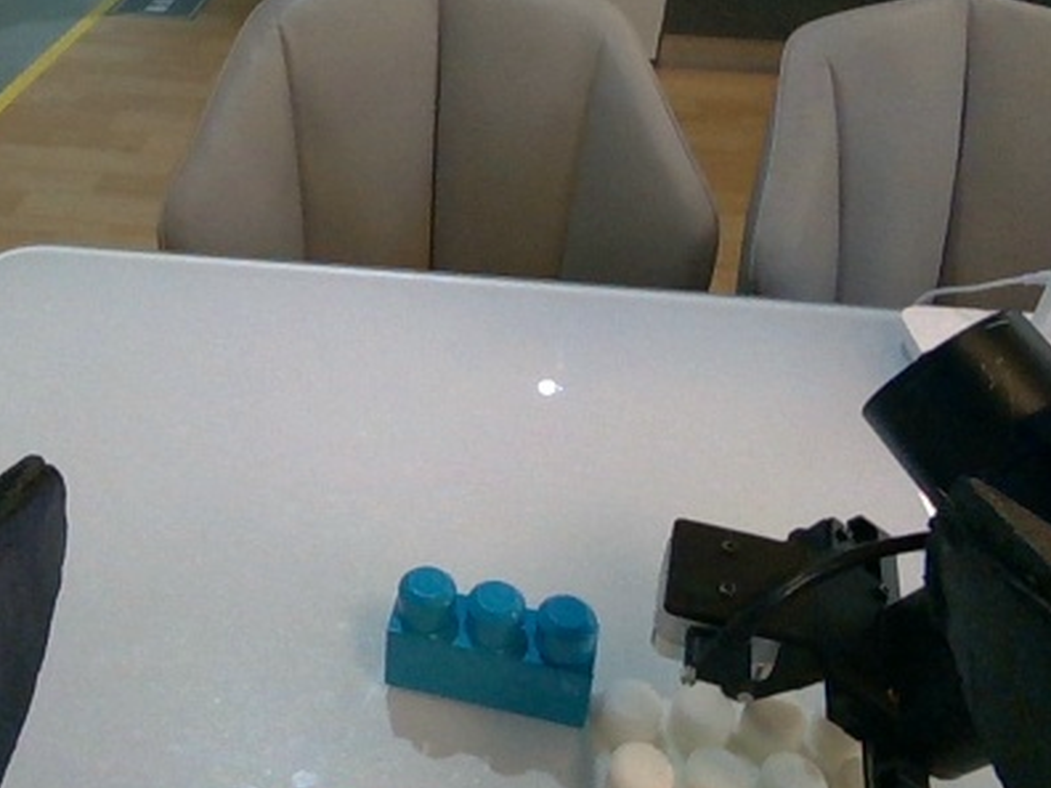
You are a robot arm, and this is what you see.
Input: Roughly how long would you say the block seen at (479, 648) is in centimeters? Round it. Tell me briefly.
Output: About 9 cm.
